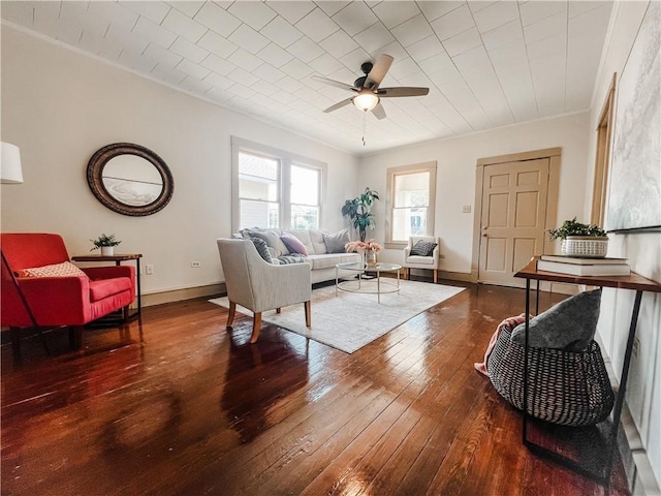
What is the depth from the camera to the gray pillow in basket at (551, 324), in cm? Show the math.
Opposite edges: (511, 340), (601, 295)
Real size across the view ≈ 44.0 cm
Size in pixels = √((601 - 511)² + (340 - 295)²) = 101 px
Focal length ≈ 270 px
Distance = focal length · real size / size in pixels = 270 · 44.0 / 101 = 117.6 cm
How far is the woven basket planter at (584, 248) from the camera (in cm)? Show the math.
Opposite edges: (561, 246), (608, 246)
Real size across the view ≈ 20.1 cm
Size in pixels = 608 - 561 = 47 px
Distance = focal length · real size / size in pixels = 270 · 20.1 / 47 = 115.5 cm
